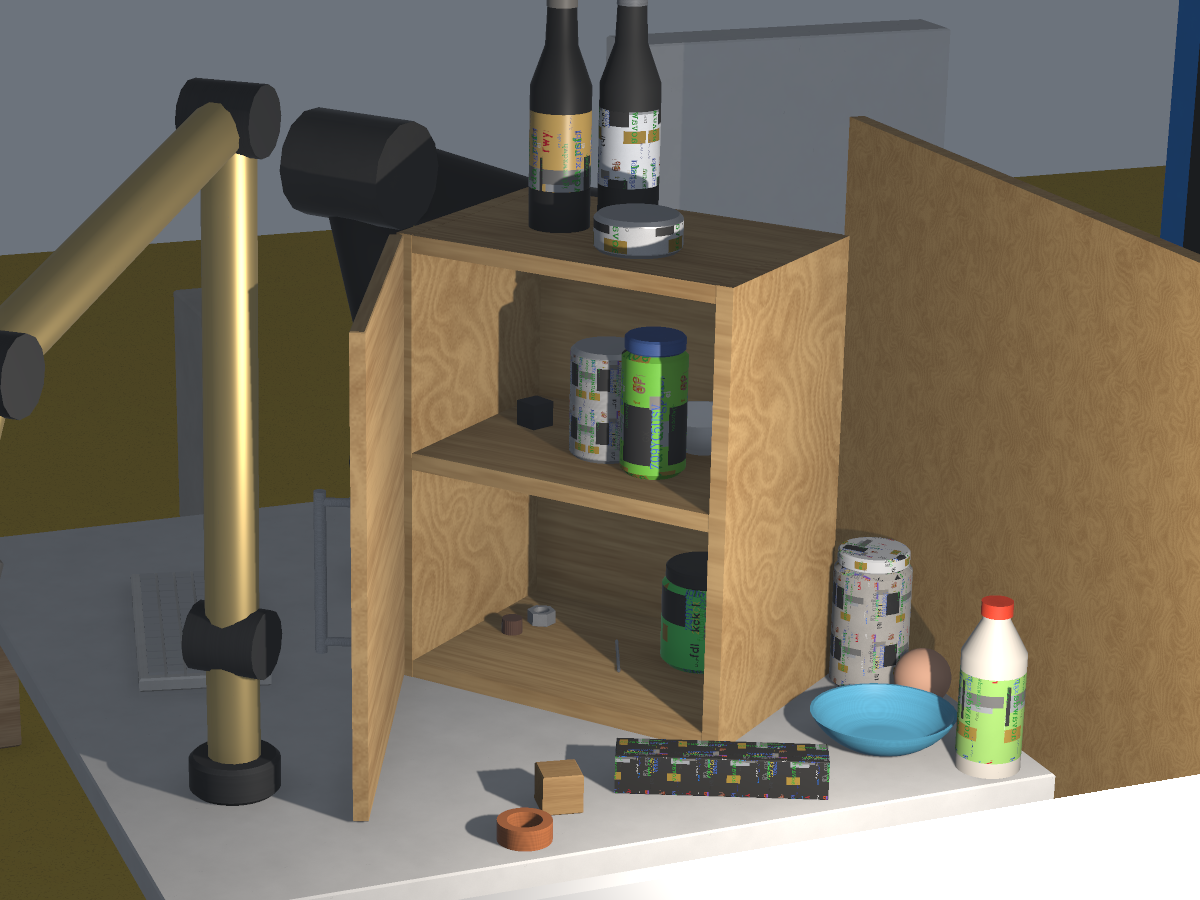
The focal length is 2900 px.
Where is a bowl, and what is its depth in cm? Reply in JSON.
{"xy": [883, 718], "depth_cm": 281.3}
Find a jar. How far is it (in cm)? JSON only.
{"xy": [870, 610], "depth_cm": 285.3}
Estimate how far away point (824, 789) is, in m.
2.65
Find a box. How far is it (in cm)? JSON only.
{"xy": [722, 768], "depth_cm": 264.2}
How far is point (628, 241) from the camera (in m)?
2.69
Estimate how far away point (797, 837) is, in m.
2.62
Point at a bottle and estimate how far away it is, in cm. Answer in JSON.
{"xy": [991, 695], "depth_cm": 267.4}
